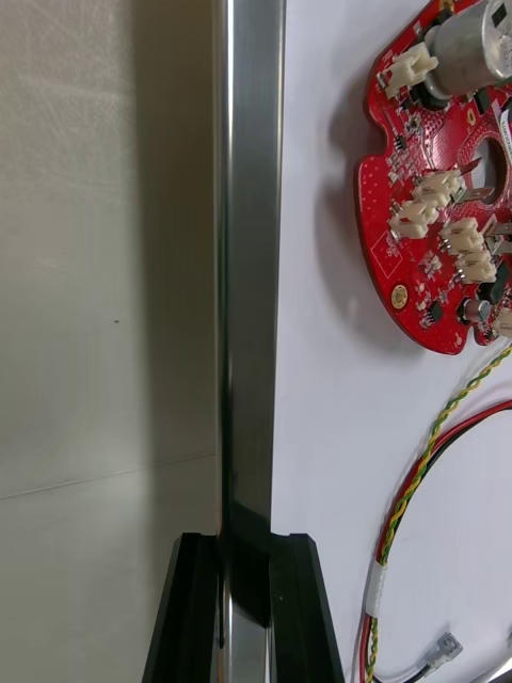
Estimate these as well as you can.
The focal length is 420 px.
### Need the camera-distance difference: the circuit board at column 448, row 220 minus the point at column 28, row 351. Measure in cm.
2.8 cm

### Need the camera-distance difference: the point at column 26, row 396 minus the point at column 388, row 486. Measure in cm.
-5.8 cm

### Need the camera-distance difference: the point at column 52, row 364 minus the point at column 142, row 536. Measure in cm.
-2.2 cm

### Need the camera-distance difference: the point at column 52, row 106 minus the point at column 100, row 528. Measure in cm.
-3.1 cm

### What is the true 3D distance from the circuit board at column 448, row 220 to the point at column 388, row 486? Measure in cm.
9.8 cm

